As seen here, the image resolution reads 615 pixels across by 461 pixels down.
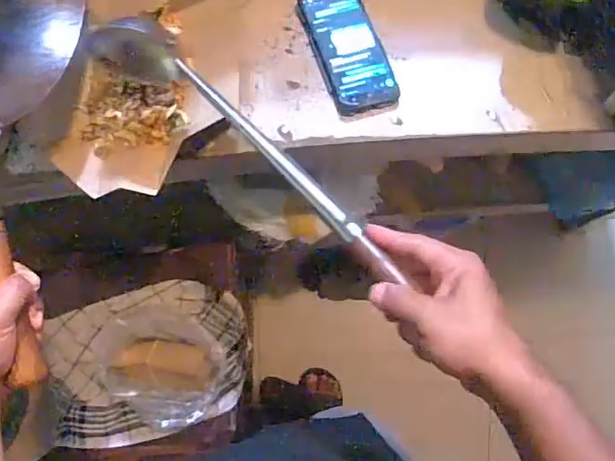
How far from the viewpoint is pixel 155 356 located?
912mm

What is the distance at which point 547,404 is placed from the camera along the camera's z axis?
0.344 meters

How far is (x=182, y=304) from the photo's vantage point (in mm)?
959

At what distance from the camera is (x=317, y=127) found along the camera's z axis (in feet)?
2.122

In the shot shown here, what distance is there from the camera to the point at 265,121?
657 mm

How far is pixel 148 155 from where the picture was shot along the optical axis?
626 millimetres

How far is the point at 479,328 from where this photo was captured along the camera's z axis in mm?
360
